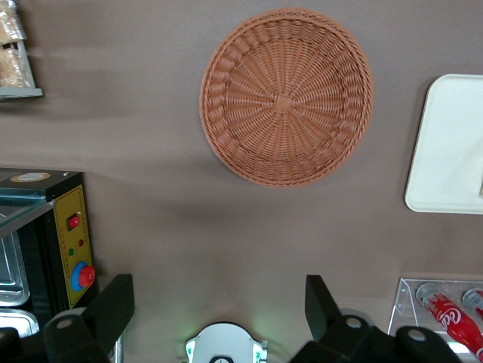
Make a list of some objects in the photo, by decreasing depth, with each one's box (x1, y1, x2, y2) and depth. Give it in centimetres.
- clear plastic bin: [388, 278, 483, 363]; 68.7 cm
- white plastic tray: [405, 74, 483, 214]; 58.3 cm
- silver metal tray: [0, 309, 39, 338]; 56.5 cm
- red soda bottle: [416, 283, 483, 362]; 55.1 cm
- round wicker basket: [200, 8, 373, 187]; 53.7 cm
- gray rack: [0, 40, 43, 100]; 52.2 cm
- black yellow oven: [0, 169, 98, 328]; 51.9 cm

